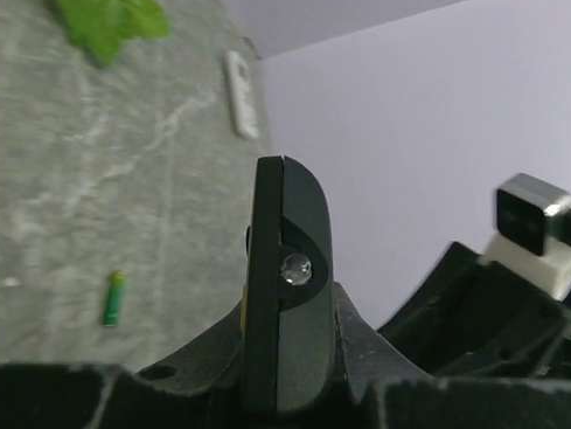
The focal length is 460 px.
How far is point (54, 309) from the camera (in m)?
0.287
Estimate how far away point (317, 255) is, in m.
0.074
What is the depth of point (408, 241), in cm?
83.6
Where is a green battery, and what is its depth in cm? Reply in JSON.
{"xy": [115, 297], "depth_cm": 33.5}
